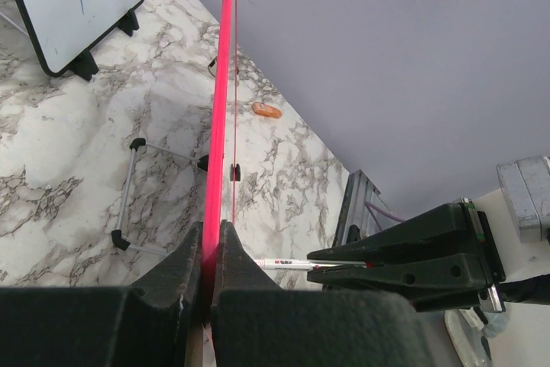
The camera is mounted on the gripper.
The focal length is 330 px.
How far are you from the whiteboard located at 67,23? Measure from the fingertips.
36.8 cm
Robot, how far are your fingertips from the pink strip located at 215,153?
3.7 cm
